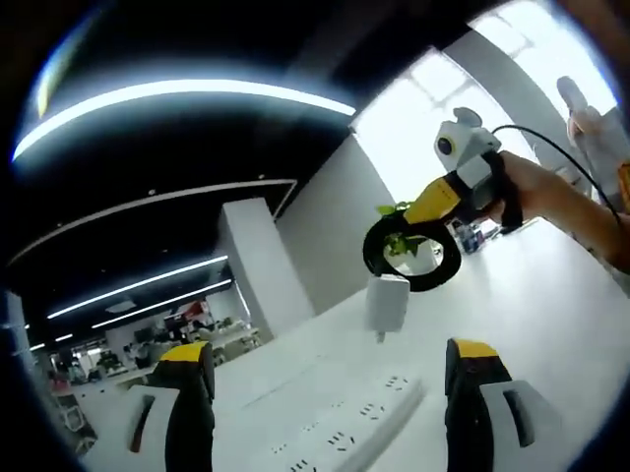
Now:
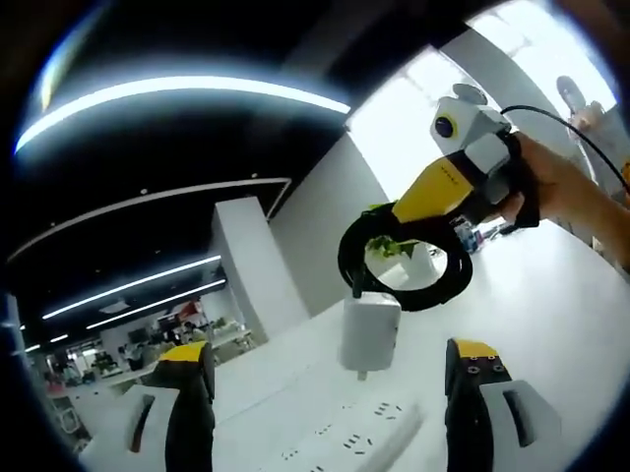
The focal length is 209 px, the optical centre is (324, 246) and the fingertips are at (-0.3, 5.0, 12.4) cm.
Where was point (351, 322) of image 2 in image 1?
[372, 295]
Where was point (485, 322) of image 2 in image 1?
[485, 314]
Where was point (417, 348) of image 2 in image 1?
[422, 334]
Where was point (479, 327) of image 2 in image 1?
[478, 318]
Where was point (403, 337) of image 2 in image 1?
[409, 320]
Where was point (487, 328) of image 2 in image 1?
[487, 321]
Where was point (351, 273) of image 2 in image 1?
[373, 260]
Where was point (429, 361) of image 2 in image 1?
[432, 347]
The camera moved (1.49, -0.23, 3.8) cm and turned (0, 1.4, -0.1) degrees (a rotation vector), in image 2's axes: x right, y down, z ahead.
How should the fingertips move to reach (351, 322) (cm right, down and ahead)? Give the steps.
Match in image 1: (372, 295)
Lens distortion: too large to triangulate
Depth by eye ≈ 11.6 cm
Right of the camera ≈ 1.6 cm
Down from the camera ≈ 4.4 cm
Offset = (right, down, depth) - fingertips = (1.6, 4.4, 11.6) - (-0.3, 5.0, 12.4) = (1.9, -0.6, -0.8) cm
Would closing now pinch that exact spot? yes
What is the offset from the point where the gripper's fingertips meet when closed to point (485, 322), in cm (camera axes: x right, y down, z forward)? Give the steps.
Match in image 1: (485, 314)
Lens distortion: too large to triangulate
Depth by eye ≈ 22.6 cm
Right of the camera ≈ 24.0 cm
Down from the camera ≈ 11.2 cm
Offset = (right, down, depth) - fingertips = (24.0, 11.2, 22.6) - (-0.3, 5.0, 12.4) = (24.3, 6.2, 10.2) cm
Would closing now pinch that exact spot? no
